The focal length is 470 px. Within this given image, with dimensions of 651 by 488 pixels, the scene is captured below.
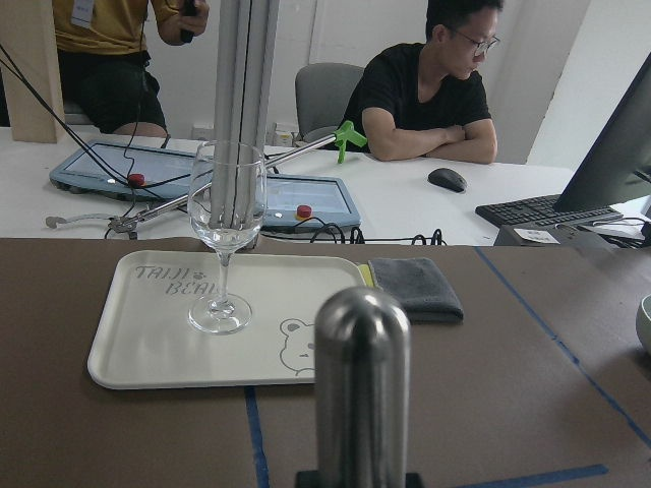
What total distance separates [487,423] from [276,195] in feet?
2.200

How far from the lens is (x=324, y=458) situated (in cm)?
10.4

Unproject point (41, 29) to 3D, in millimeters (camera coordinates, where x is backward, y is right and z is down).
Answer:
(-1024, -620, -473)

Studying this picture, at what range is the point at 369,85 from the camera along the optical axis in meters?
1.434

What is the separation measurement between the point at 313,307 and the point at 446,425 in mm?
203

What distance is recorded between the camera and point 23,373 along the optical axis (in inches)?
16.83

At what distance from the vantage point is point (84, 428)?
15.42 inches

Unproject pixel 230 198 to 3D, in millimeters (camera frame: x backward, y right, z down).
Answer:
(-439, -89, -45)

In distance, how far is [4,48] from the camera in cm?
102.4

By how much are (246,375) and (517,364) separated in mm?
314

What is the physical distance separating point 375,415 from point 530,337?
0.570 meters

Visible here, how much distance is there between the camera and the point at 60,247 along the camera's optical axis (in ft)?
1.964

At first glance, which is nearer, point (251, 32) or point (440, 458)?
point (440, 458)

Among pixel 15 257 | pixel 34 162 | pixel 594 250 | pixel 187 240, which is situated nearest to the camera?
pixel 15 257

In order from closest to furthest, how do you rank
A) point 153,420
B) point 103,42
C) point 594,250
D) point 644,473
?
1. point 153,420
2. point 644,473
3. point 594,250
4. point 103,42

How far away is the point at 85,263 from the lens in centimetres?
57.9

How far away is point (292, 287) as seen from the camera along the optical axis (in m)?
0.608

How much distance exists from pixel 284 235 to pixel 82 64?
1024mm

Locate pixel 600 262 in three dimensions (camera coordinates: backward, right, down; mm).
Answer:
(-819, 476, 28)

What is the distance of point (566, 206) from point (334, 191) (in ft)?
1.566

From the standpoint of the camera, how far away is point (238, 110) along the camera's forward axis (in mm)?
557

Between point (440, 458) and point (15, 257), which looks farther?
point (15, 257)

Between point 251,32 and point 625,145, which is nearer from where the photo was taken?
point 251,32
